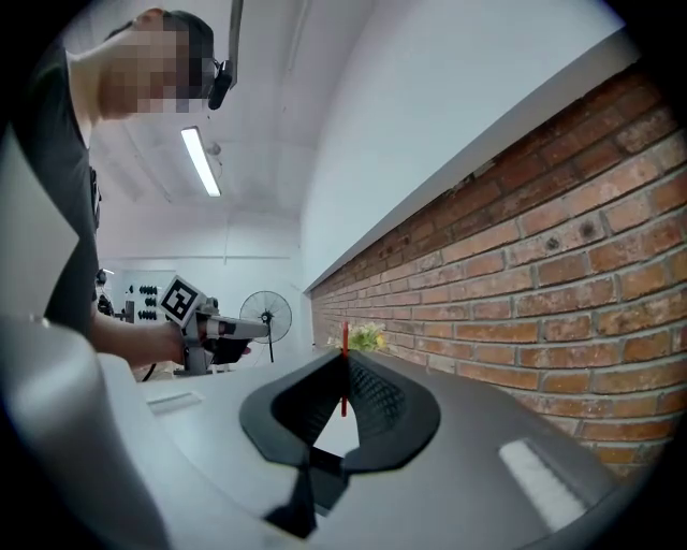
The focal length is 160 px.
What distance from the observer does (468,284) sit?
38.6cm

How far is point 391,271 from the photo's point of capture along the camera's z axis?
2.372ft

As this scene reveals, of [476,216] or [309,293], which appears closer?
[476,216]

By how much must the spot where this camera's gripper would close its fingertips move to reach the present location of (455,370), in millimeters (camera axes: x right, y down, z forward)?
(345, 255, 285)

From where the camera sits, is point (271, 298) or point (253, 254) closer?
point (271, 298)

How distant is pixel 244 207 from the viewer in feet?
9.41

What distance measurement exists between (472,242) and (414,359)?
1.551ft

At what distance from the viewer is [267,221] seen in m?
3.03

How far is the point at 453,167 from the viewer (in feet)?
0.99

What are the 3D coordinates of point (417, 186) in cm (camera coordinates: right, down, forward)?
(19.1, -22.3, 38.4)

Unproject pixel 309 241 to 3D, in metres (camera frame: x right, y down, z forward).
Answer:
(-0.453, -0.361, 1.989)

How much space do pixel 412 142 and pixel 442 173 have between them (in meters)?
0.15

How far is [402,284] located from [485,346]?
0.39 m

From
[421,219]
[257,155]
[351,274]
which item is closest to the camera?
[421,219]

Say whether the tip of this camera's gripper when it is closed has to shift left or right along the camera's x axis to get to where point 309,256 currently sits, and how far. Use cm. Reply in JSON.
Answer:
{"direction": "left", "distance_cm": 44.5}

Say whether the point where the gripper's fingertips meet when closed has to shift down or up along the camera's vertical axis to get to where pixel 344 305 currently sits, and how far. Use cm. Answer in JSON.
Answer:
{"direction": "down", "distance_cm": 24.1}

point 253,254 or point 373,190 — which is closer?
point 373,190

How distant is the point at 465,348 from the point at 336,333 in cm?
124.6

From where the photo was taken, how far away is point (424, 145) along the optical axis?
0.34 m

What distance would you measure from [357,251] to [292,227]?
2.67m

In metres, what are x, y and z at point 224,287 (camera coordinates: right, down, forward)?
(-2.193, 0.322, 2.523)

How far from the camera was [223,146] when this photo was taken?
1512 mm

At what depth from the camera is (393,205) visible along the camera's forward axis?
48.1 centimetres

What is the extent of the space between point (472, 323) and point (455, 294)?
9.8cm

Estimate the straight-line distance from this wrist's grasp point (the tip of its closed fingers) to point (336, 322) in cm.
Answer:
144.8

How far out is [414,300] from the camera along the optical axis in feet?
1.91

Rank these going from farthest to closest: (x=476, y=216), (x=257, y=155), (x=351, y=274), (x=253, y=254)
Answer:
(x=253, y=254), (x=257, y=155), (x=351, y=274), (x=476, y=216)
